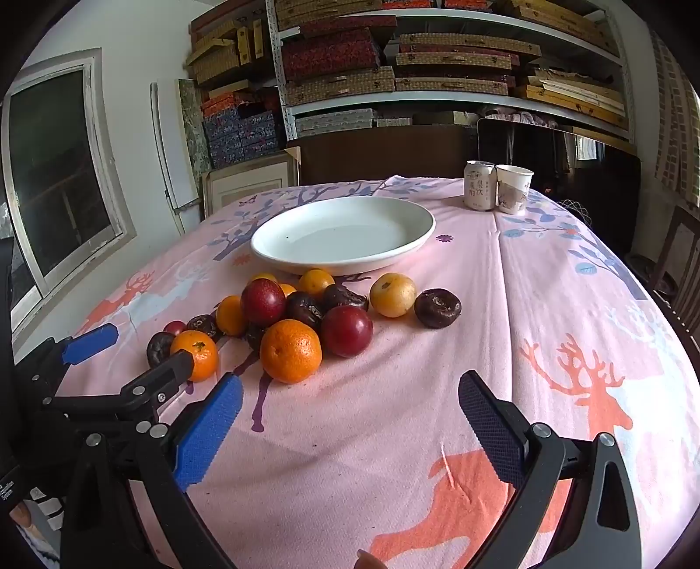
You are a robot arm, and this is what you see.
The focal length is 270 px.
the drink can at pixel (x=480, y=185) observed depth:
0.416 m
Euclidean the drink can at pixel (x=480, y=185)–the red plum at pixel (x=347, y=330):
0.394 m
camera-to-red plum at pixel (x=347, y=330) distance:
0.196 m
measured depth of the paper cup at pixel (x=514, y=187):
0.383 m
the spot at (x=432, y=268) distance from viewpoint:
0.304 m
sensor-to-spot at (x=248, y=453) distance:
0.148 m
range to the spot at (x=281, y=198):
0.643 m
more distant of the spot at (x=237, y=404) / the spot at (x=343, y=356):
the spot at (x=343, y=356)
